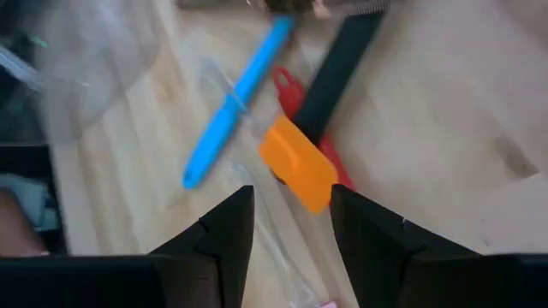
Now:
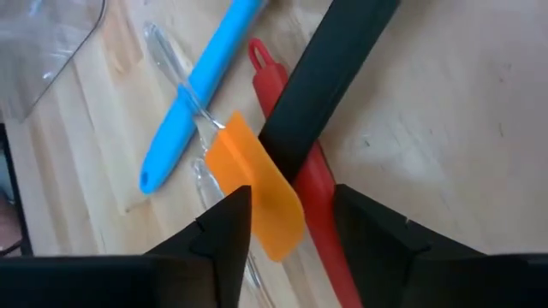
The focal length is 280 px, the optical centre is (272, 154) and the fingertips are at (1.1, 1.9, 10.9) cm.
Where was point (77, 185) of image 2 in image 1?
[121, 192]
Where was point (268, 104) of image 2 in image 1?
[291, 108]
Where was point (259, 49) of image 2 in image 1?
[284, 72]
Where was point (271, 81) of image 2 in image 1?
[292, 94]
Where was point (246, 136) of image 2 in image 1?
[288, 127]
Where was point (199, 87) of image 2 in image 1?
[241, 94]
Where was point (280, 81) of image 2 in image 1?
[299, 93]
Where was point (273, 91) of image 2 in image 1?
[295, 100]
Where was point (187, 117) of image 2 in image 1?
[228, 121]
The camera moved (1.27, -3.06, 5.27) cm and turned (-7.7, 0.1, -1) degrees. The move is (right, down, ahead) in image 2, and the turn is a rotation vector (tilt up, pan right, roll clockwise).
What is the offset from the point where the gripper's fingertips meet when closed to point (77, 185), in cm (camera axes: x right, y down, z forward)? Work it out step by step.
In image 1: (121, 192)
Lens distortion: small
Without the rotation = (121, 192) rotated by (7.7, -0.1, 1) degrees = (121, 152)
Shift in x = 121 − 77 = 44 px
Pixels from centre = 121 − 272 = -151 px
Depth = (focal length × move right − pixels from centre × move ahead) ÷ shift = (280 × 1.27 − (-151) × 5.27) ÷ 44 = (355.6 − (-795.77)) ÷ 44 = 1151.37 ÷ 44 = 26.2 cm
Right of the camera ≈ -18.6 cm
Down from the camera ≈ 2.9 cm
Offset = (right, down, depth) − fingertips = (-18.6, 2.9, 26.2) − (1.1, 1.9, 10.9) = (-19.7, 1.0, 15.3) cm
Between the fingers? no
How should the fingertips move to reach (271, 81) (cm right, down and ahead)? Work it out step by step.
In image 1: (292, 94)
Lens distortion: small
Without the rotation = (292, 94) rotated by (7.7, -0.1, 1) degrees = (294, 54)
Shift in y = 54 − 81 = -27 px
Pixels from centre = 54 − 154 = -100 px
Depth = (focal length × move down − pixels from centre × move ahead) ÷ shift = (280 × (-3.06) − (-100) × 5.27) ÷ (-27) = (-856.8 − (-527)) ÷ (-27) = -329.8 ÷ (-27) = 12.2 cm
Right of the camera = (x − centre x) × depth ÷ focal length = (271 − 272) × 12.2 ÷ 280 = 0.0 cm
Down from the camera = (y − centre y) × depth ÷ focal length = (81 − 154) × 12.2 ÷ 280 = -3.2 cm
Offset = (right, down, depth) − fingertips = (0.0, -3.2, 12.2) − (1.1, 1.9, 10.9) = (-1.1, -5.1, 1.3) cm
Between the fingers? no
